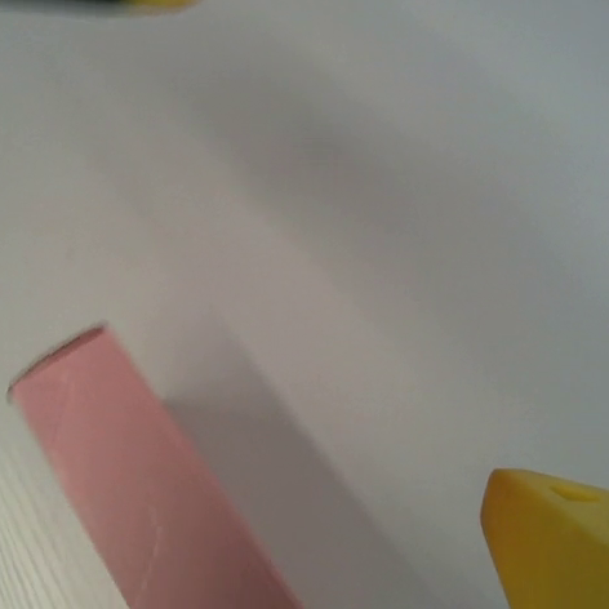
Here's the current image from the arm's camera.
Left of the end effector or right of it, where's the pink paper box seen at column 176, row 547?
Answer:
left
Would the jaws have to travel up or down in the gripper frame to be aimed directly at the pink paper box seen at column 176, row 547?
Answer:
down
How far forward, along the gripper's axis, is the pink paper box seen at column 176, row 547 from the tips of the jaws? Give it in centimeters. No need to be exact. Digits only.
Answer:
3
